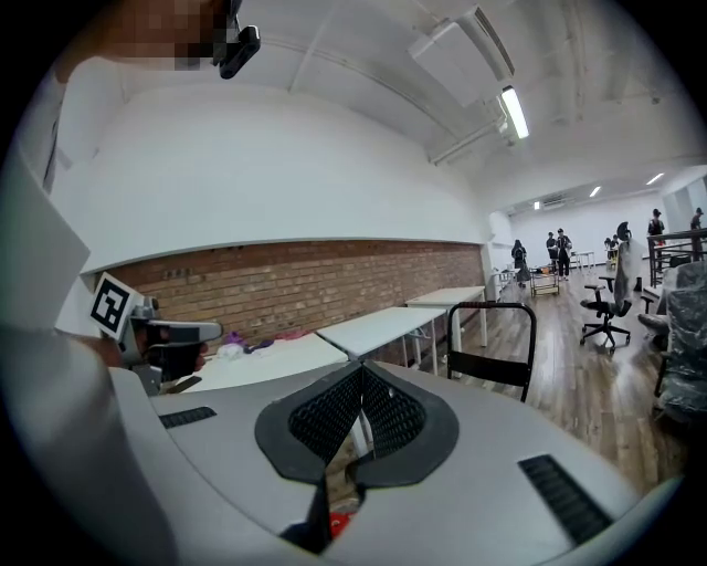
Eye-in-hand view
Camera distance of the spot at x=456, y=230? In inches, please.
91.3 inches
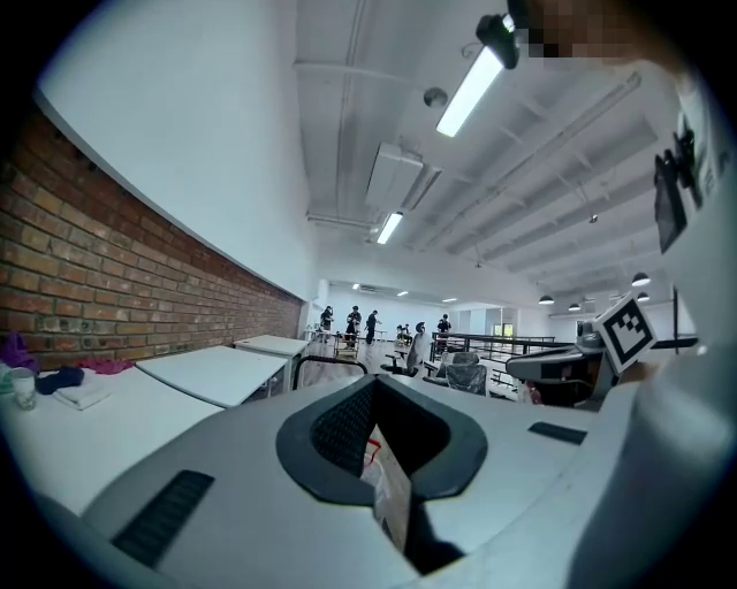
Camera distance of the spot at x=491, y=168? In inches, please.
75.4 inches
